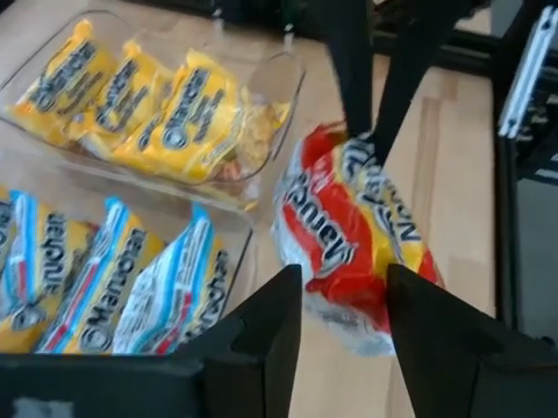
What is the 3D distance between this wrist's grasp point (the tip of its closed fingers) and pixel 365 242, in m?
0.013

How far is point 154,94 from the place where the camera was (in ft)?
1.371

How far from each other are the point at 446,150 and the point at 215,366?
48.4 cm

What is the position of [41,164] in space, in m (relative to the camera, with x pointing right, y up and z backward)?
(-0.269, 0.051, -0.447)

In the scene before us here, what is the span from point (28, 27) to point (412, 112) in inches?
22.11

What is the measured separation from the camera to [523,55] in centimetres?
44.7

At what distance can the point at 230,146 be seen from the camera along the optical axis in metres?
0.355

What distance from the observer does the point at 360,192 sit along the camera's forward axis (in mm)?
124

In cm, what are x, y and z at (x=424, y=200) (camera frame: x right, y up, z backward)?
(16.8, 1.0, -42.2)

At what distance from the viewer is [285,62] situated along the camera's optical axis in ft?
1.760

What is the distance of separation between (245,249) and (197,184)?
96 mm

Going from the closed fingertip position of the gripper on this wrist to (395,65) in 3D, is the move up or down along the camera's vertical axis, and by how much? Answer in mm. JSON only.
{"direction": "up", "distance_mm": 69}

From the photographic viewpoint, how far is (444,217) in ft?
1.347

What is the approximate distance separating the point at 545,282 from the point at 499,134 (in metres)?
0.994

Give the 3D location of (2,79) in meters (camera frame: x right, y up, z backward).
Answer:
(-0.358, 0.168, -0.515)

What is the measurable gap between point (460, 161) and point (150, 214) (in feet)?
1.214

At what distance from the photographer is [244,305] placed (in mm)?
77

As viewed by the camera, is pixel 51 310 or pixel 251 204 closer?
pixel 51 310

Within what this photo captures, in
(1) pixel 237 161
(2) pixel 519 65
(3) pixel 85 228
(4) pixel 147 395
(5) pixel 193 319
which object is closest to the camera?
(4) pixel 147 395

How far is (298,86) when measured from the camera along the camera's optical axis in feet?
1.676

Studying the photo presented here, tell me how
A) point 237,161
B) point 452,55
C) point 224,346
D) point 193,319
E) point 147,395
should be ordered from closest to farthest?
point 147,395 → point 224,346 → point 193,319 → point 237,161 → point 452,55

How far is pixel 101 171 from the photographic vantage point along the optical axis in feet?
1.217

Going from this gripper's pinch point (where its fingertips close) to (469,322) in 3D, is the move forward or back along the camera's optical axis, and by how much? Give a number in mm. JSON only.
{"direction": "back", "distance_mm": 41}

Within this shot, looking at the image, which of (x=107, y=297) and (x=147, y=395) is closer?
(x=147, y=395)

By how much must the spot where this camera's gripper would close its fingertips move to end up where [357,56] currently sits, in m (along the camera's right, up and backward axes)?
(0.008, 0.073, -0.020)

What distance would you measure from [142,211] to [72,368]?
39.6cm

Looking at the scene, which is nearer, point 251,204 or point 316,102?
point 251,204
